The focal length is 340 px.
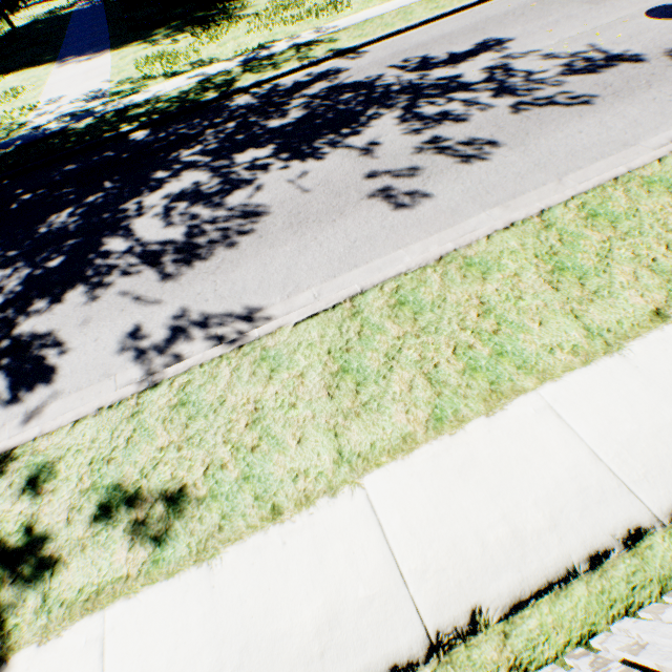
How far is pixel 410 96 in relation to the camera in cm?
737

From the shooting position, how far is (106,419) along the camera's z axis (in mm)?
3695

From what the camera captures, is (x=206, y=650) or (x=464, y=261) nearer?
(x=206, y=650)

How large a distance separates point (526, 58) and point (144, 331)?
31.4ft

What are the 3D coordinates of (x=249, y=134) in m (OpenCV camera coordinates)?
(-1.99, -4.63, 7.73)

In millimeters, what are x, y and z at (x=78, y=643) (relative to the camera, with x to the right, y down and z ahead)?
(-1955, 2330, 2549)

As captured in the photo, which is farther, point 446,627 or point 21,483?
point 21,483

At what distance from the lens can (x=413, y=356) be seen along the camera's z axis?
346cm

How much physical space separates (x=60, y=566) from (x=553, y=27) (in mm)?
13263

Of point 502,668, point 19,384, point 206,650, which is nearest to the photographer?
point 502,668

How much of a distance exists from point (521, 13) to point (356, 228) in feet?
31.5

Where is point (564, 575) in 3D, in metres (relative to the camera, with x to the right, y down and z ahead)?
(1.54, 1.62, 2.27)

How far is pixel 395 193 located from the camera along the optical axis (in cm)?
536

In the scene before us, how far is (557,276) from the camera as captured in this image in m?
3.71

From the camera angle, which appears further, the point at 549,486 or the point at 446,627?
the point at 549,486

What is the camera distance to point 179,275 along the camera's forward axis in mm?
5141

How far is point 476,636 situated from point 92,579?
2984 mm

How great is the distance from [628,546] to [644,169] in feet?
15.6

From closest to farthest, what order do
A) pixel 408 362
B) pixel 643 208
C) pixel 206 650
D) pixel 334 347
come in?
pixel 206 650, pixel 408 362, pixel 334 347, pixel 643 208

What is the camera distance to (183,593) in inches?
103

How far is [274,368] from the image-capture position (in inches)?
145

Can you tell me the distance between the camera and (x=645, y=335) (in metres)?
3.14

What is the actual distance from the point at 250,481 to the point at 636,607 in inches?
113
